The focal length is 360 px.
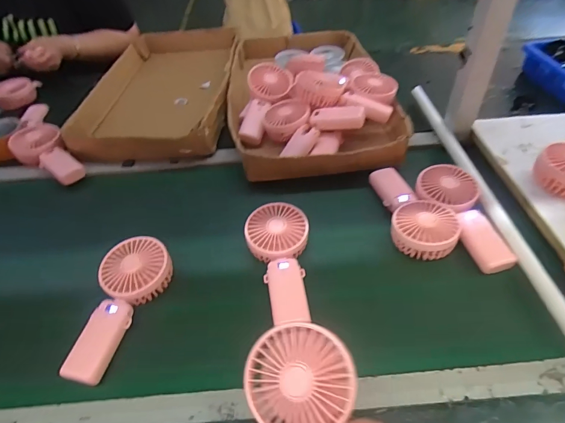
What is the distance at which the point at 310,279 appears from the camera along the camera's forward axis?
0.52m

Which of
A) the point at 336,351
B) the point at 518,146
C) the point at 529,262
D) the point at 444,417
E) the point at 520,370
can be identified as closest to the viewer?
the point at 336,351

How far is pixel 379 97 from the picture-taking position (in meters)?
0.69

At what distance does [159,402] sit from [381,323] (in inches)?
11.89

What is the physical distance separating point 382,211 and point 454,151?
179 mm

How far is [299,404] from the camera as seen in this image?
11.05 inches

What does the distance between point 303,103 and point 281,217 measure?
0.27 m

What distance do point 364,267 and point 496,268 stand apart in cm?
17.0

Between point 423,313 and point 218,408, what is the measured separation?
30.4cm

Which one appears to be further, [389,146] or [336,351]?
[389,146]

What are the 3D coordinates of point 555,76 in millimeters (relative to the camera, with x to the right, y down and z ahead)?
(563, -279, 743)

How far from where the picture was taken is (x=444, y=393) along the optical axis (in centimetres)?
37.9

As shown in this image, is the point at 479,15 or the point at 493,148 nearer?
the point at 479,15

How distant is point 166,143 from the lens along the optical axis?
0.63 meters

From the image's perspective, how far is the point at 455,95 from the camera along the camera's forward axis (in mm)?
639

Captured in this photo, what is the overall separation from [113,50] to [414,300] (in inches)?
41.43

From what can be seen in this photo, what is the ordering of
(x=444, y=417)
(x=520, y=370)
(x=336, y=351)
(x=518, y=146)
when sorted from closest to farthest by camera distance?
(x=336, y=351)
(x=444, y=417)
(x=520, y=370)
(x=518, y=146)

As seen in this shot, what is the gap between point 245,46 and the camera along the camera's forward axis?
0.95 meters

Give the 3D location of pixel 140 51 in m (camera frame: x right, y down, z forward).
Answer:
(-0.379, -0.427, 0.979)

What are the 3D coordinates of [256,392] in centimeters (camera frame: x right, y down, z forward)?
(-2.1, 14.6, 29.5)

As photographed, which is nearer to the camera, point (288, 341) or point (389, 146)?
point (288, 341)

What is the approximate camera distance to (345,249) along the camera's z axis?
54.3 cm

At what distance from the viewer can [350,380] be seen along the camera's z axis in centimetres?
28.1
